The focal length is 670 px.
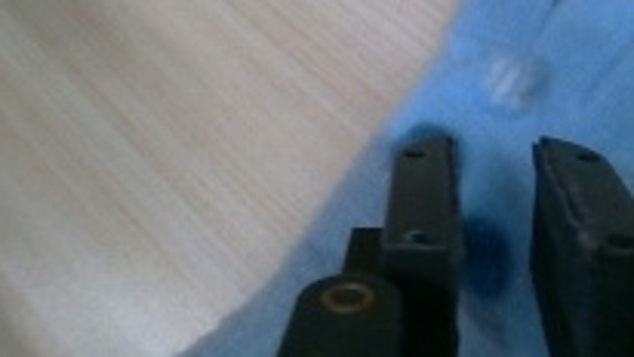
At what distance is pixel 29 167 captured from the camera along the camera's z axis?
6.80 inches

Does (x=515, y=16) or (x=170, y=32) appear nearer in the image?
(x=515, y=16)

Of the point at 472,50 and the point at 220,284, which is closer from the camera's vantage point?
the point at 472,50

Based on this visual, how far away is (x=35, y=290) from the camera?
0.17m

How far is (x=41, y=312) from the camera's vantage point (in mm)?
164

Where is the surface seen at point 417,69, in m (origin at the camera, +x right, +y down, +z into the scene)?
(0.023, -0.025, 0.149)

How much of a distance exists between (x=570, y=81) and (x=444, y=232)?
6.2 cm

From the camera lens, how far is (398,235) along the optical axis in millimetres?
78

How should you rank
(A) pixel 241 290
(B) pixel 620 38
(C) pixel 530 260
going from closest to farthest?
1. (C) pixel 530 260
2. (B) pixel 620 38
3. (A) pixel 241 290

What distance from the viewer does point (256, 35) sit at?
0.16 m

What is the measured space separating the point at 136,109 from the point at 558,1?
10.1cm

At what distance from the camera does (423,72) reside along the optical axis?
0.15 meters

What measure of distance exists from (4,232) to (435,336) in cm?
12.9

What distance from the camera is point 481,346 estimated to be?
0.351 feet

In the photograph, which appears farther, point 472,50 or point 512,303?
point 472,50

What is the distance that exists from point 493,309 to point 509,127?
3.2 centimetres

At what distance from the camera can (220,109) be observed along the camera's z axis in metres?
0.16

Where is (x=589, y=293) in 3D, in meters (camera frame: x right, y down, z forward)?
(0.030, 0.013, 0.070)

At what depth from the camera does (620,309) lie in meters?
0.07

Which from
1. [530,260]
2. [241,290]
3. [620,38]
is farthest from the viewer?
[241,290]

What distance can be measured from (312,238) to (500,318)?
0.05m

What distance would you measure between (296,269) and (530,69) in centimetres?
6.5

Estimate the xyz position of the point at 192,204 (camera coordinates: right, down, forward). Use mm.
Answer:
(-27, 6, 159)
